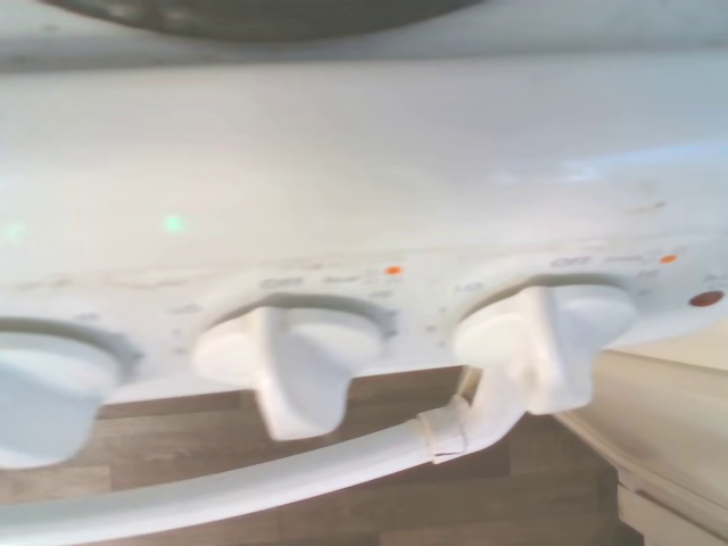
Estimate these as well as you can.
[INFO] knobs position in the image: <291, 363>
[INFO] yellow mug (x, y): not in the image
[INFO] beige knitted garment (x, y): not in the image
